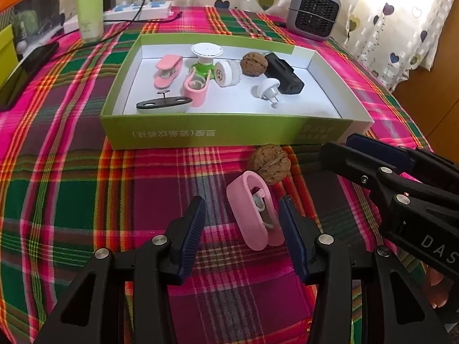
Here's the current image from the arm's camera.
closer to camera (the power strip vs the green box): the green box
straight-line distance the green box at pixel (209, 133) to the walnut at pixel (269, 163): 1.8 in
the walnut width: 1.1 in
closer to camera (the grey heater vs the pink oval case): the pink oval case
